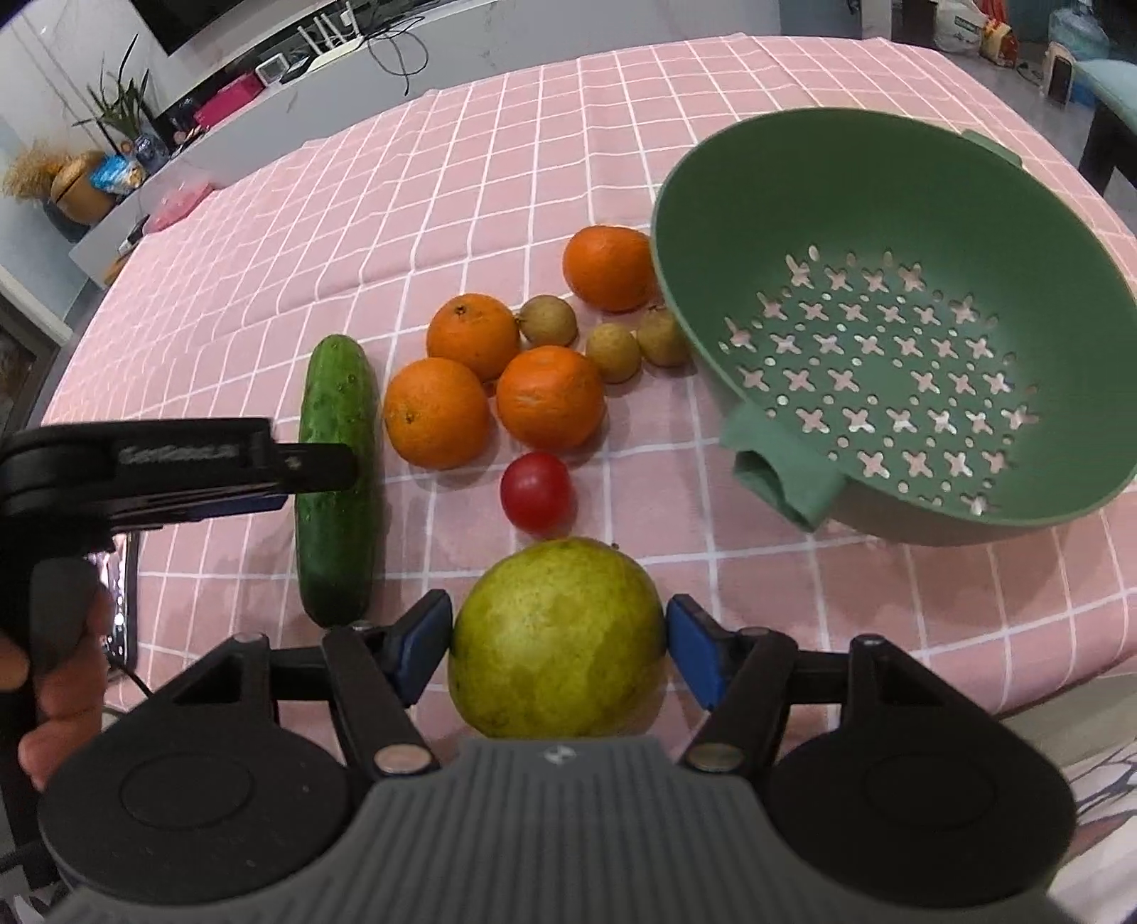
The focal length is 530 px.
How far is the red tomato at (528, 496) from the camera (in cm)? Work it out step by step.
Actual span ≈ 2.9 cm
Opposite edges: (500, 502), (574, 489)
Span in pixels = sqrt((574 - 500)^2 + (502 - 489)^2) = 75 px
Distance = focal length * actual span / span in pixels = 530 * 2.9 / 75 = 20.5 cm
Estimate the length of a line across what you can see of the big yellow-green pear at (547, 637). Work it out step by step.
Actual span ≈ 5.2 cm
Opposite edges: (453, 637), (666, 637)
Span in pixels = 666 - 453 = 213 px
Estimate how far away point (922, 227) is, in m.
0.196
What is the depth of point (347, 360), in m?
0.249
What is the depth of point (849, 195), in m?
0.202
